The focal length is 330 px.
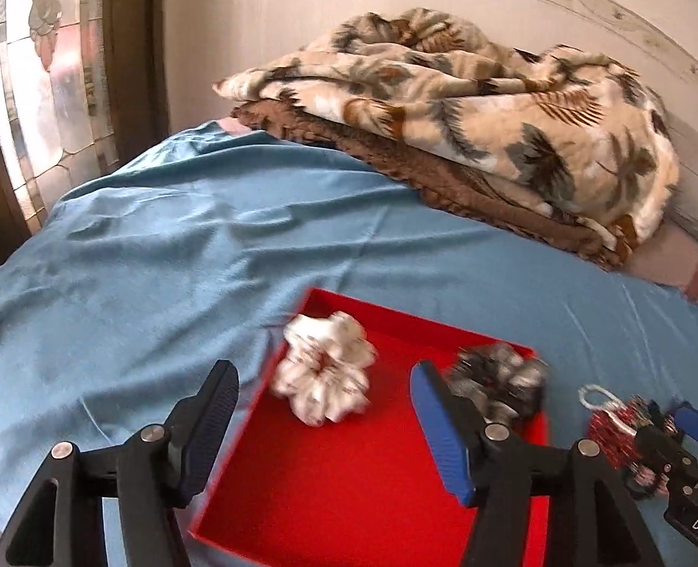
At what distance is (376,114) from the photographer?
488 millimetres

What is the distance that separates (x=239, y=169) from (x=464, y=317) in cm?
41.9

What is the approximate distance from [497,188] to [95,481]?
0.591 m

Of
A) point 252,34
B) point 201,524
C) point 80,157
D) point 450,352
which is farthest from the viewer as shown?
point 252,34

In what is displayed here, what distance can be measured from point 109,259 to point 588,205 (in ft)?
2.393

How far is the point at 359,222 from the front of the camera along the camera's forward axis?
464 millimetres

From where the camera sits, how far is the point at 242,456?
194 millimetres

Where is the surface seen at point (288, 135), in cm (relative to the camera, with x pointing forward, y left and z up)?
(61.0, 11.7, 29.5)

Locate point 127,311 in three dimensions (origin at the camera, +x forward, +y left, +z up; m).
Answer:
(0.286, 0.226, -0.029)

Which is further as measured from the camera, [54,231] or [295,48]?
[295,48]

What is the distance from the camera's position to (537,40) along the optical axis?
550 mm

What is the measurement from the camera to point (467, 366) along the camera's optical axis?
0.252 meters

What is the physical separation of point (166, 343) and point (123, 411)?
0.080 m

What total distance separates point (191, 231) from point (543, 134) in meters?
0.531

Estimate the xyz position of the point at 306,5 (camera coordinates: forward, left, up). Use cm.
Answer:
(65.1, 9.7, 73.9)

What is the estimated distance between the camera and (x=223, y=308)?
0.309 meters

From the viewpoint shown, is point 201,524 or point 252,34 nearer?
point 201,524

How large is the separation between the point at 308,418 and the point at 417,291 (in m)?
0.204

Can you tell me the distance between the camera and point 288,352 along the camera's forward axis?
0.249 m

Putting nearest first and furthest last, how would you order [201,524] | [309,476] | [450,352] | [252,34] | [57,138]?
[201,524]
[309,476]
[450,352]
[57,138]
[252,34]

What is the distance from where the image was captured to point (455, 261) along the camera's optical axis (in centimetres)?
43.4

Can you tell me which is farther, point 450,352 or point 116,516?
point 450,352

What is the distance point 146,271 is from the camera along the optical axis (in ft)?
1.089
